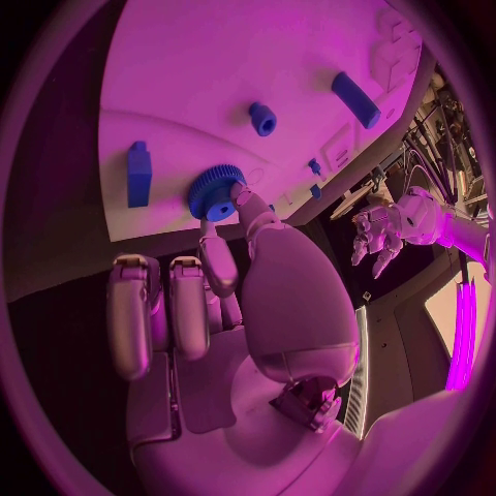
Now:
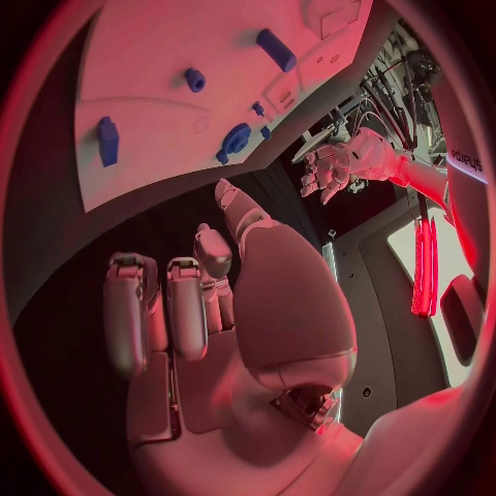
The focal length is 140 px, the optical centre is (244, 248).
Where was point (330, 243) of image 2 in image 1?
[363, 306]
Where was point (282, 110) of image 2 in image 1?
[336, 168]
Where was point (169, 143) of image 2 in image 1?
hidden
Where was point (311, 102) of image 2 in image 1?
[360, 160]
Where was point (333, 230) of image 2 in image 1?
[368, 293]
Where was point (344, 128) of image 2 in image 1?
[383, 184]
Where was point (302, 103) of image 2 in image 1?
[352, 161]
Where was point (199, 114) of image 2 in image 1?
[255, 163]
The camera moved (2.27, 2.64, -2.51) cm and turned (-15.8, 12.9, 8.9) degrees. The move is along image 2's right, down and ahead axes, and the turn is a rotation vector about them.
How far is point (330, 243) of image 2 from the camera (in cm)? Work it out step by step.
In image 1: (363, 306)
Lens distortion: too large to triangulate
Depth ≈ 277.5 cm
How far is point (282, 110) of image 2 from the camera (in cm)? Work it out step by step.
In image 1: (336, 168)
Lens distortion: too large to triangulate
Depth ≈ 23.2 cm
